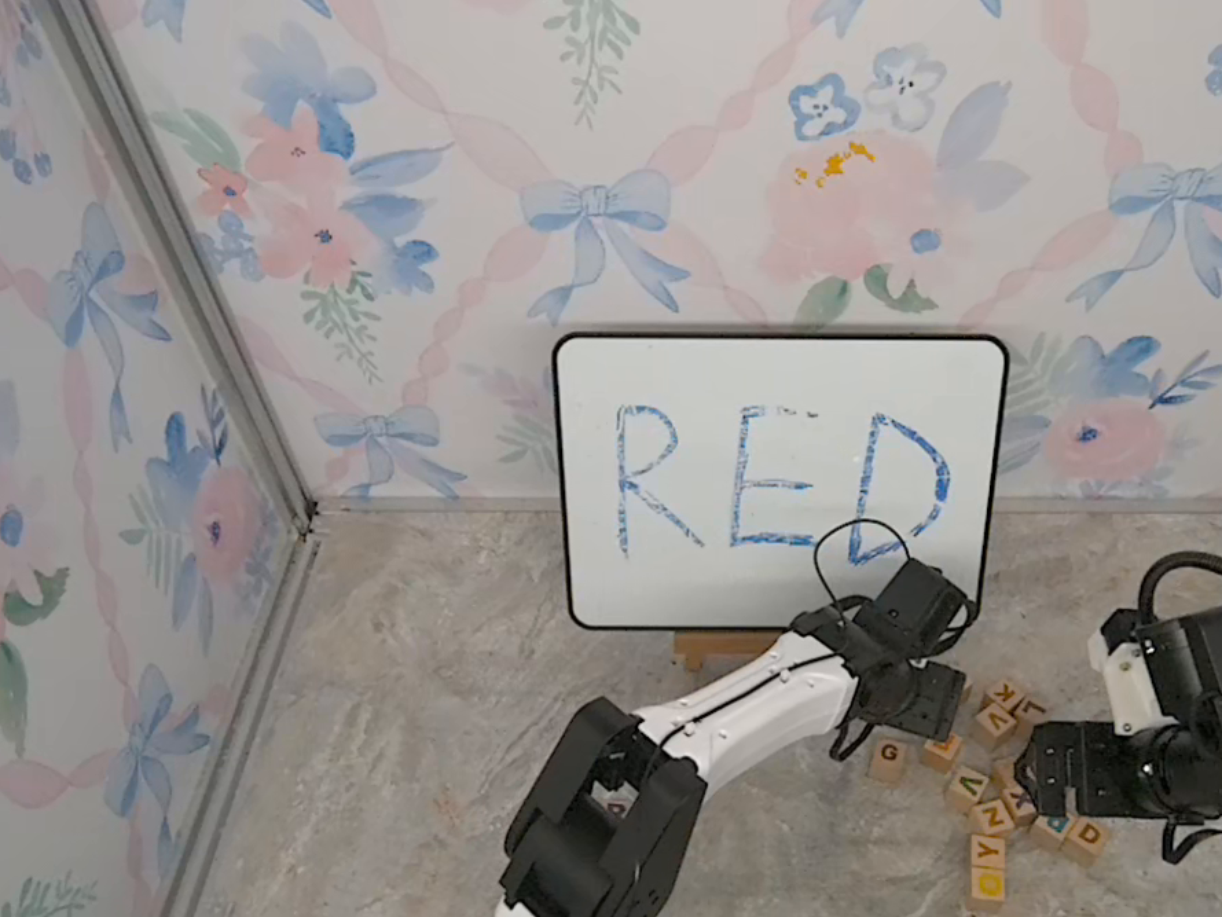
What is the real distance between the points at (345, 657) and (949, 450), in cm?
66.2
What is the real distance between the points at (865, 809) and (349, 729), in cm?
52.2
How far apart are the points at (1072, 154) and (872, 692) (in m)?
0.56
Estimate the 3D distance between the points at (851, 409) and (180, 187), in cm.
65.8
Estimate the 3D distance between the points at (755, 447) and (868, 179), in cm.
27.0
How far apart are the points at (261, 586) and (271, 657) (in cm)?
12.7
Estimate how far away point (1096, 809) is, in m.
0.70
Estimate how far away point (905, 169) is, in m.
0.95
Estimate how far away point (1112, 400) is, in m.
1.16
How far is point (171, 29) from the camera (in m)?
0.85
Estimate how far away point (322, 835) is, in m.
0.97
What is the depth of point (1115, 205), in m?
0.98
